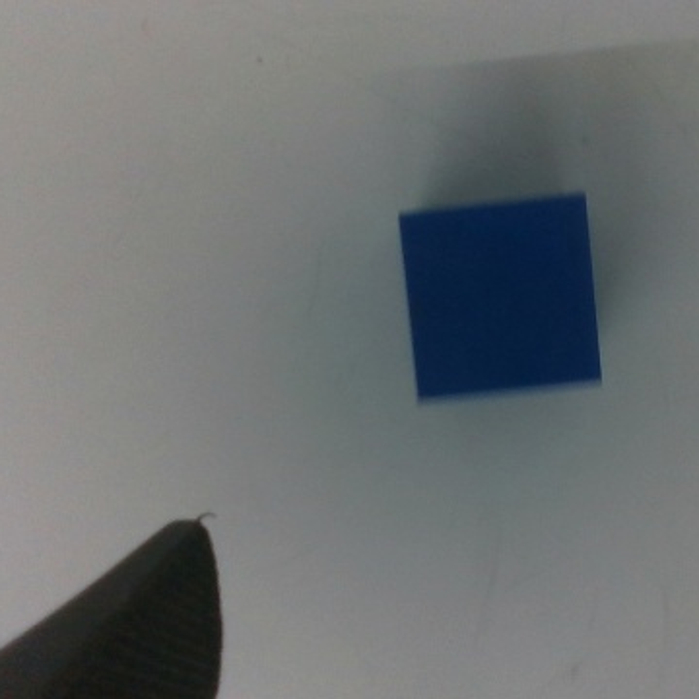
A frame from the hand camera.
> Robot self-check: advance 20 centimetres in gripper direction; still short of the blue block? Answer yes or no.
No.
> Teleop check: in the wrist view, should I jog up or down to line up with the blue block, and how far?
Up: 1.2 centimetres.
> What side-to-side motion aligns the claw with the blue block?
Right: 0.6 centimetres.
